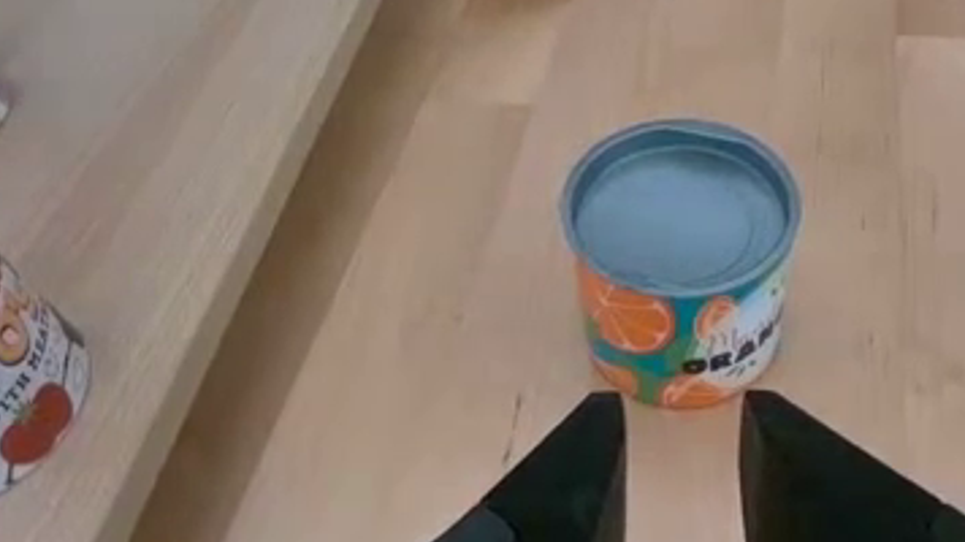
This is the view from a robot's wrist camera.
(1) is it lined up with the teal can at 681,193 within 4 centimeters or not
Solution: Yes
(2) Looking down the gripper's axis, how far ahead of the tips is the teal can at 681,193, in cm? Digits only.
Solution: 14.5
